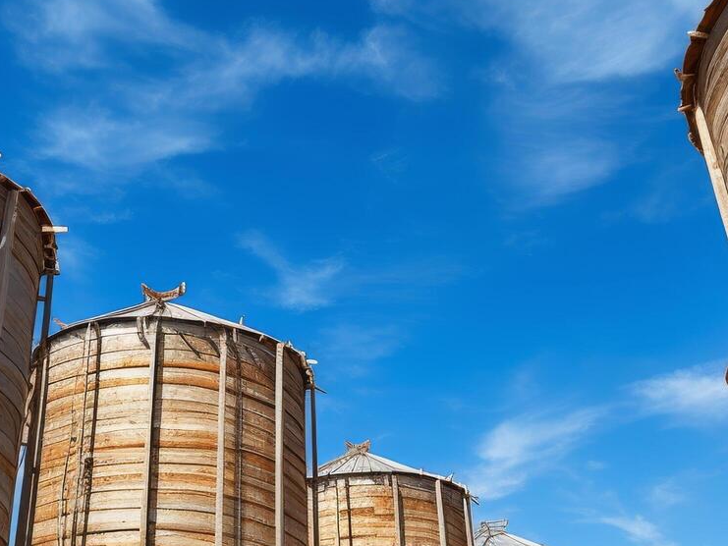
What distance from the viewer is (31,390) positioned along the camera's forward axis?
21.1m

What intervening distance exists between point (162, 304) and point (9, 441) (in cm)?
699

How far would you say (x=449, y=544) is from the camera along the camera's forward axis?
29178mm

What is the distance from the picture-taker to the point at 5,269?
43.4 feet

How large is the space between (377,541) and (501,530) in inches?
467

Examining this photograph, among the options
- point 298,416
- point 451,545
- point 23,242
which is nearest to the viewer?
point 23,242

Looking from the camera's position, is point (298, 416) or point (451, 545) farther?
point (451, 545)

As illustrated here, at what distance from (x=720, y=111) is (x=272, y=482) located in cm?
1127

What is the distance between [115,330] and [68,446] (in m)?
2.49

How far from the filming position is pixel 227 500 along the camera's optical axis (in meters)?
18.4

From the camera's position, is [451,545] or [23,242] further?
[451,545]

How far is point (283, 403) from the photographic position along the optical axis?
20.7 m

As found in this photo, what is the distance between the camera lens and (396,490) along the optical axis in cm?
2860

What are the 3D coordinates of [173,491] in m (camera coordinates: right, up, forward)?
(-3.58, -4.07, 17.96)

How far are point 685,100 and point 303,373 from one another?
11.3m

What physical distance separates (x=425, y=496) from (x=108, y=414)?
13257 mm

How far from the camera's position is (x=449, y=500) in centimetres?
3031

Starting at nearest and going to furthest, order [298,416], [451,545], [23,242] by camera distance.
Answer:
1. [23,242]
2. [298,416]
3. [451,545]

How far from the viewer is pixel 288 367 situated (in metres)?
21.5

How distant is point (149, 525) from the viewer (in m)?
17.5

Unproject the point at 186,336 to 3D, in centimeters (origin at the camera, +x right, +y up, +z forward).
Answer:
(-363, -128, 1945)

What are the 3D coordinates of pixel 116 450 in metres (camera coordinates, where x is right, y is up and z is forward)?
(-4.75, -3.38, 18.25)
